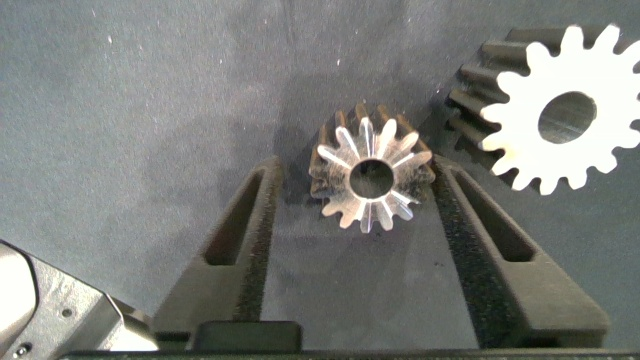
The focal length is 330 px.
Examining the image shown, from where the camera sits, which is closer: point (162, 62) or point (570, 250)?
point (162, 62)

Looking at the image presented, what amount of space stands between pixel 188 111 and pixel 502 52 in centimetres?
11.2

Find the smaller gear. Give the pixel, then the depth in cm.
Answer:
(372, 179), 11.2 cm

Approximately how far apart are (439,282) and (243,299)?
0.376ft

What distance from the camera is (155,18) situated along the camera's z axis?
113mm

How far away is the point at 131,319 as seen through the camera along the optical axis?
23.7 centimetres

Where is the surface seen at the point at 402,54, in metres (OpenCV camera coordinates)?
(0.028, -0.045, 0.115)

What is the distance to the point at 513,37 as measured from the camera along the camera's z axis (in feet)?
0.358

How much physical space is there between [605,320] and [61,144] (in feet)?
0.601

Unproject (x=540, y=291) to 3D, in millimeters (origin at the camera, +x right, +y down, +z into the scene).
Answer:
(46, 24, 69)

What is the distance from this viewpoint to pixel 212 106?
0.410 ft

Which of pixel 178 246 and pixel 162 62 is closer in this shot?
pixel 162 62

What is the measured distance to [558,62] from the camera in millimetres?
85

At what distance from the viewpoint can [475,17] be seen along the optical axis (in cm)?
11.0

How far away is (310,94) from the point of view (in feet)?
0.400

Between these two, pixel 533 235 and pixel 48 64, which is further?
pixel 533 235

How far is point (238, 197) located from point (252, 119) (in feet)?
0.136

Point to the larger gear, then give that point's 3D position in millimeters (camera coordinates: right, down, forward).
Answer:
(560,110), at (74, -22, 101)

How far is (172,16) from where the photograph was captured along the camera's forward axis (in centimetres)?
11.3
